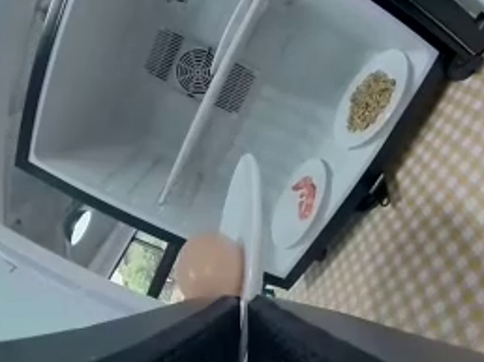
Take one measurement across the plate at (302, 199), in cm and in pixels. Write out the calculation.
Physical size ≈ 15.2 cm
Edges: (275, 242), (324, 164)
Size in the image = √((324 - 275)² + (242 - 164)²) = 92 px
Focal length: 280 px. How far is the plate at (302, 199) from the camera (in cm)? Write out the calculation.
Distance from the camera = focal length · physical size / size in the image = 280 · 15.2 / 92 = 46.3 cm
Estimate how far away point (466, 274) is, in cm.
21.0
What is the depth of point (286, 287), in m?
0.43
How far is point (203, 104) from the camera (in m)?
0.36
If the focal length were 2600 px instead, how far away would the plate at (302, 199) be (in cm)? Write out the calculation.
Distance from the camera = focal length · physical size / size in the image = 2600 · 15.2 / 92 = 429.6 cm
